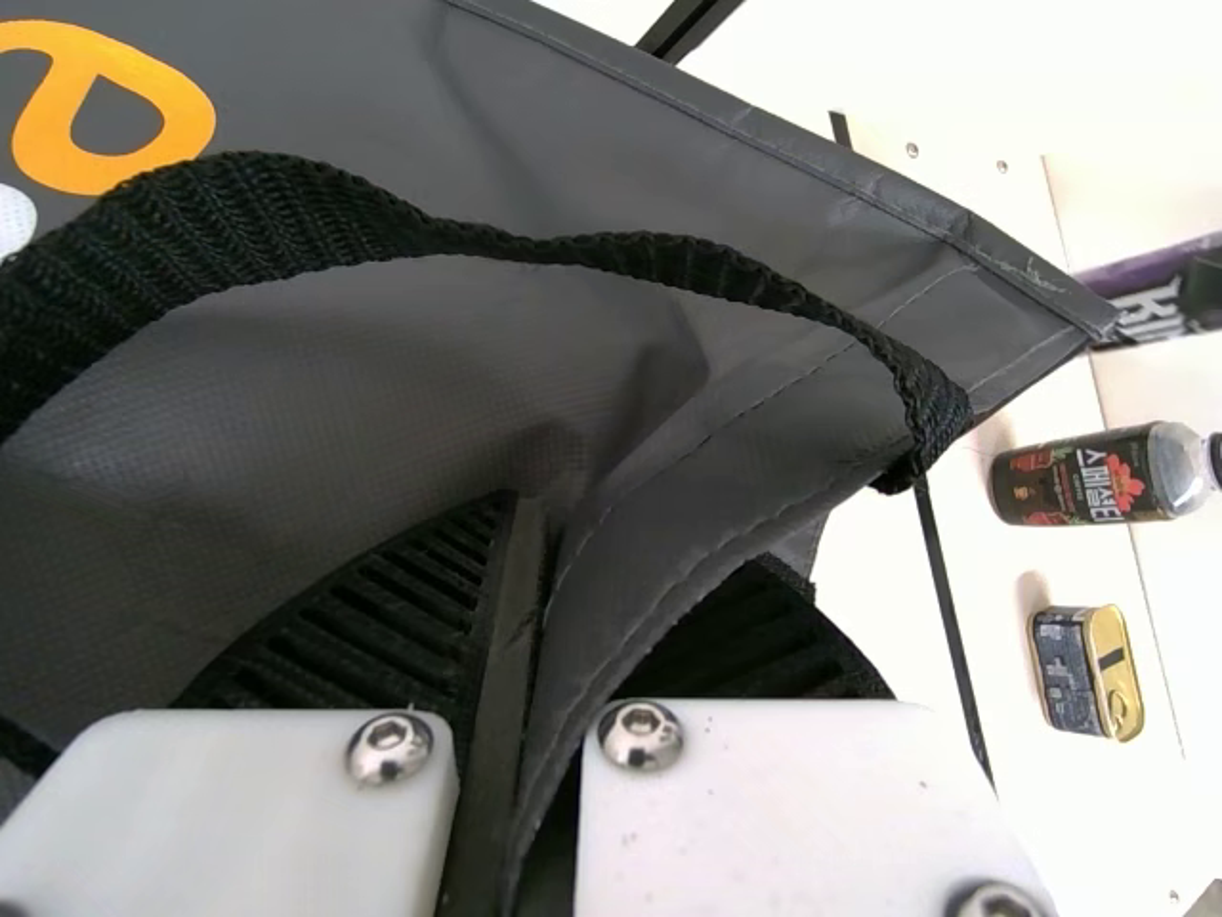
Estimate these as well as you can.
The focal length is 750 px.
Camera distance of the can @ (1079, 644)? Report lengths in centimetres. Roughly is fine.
56
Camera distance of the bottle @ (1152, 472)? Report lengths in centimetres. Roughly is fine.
50
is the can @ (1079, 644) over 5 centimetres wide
Yes.
